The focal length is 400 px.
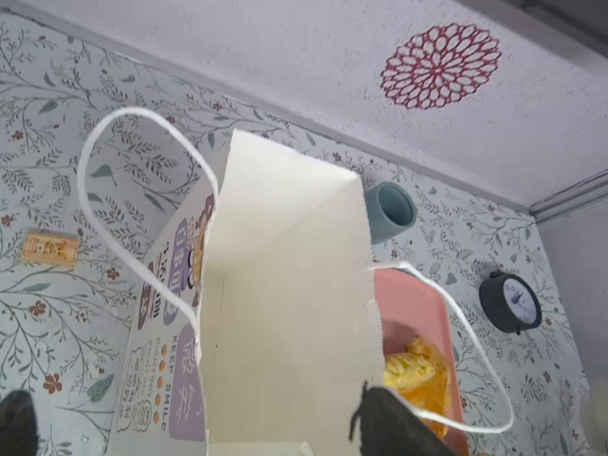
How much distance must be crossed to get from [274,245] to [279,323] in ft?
0.243

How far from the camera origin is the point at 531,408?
772mm

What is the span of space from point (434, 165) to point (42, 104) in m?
0.758

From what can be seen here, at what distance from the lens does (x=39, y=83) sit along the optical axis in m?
0.477

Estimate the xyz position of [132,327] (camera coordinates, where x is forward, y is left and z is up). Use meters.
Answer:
(0.434, 0.198, -0.108)

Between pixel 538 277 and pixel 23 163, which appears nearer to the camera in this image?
pixel 23 163

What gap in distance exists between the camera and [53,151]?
1.505ft

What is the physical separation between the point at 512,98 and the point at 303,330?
608mm

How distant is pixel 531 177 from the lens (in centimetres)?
95.5

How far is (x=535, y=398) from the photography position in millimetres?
786

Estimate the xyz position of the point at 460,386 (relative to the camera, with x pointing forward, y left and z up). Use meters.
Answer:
(0.705, -0.222, -0.220)

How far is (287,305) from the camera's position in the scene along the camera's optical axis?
382mm

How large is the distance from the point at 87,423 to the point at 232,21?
0.548 metres

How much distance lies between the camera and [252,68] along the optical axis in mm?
673

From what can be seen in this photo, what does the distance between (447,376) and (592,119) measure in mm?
499

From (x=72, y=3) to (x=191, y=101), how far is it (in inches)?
9.47

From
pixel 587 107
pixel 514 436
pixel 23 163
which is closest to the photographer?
pixel 23 163

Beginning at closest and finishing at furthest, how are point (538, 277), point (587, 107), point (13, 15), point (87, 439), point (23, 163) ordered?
point (87, 439) < point (23, 163) < point (13, 15) < point (587, 107) < point (538, 277)

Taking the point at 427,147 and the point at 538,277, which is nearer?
the point at 427,147

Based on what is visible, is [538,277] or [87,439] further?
[538,277]

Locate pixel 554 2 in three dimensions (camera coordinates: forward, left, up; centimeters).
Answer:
(47.3, -25.3, 22.4)

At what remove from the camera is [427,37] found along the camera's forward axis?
0.645m

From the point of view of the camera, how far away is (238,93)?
2.229 feet
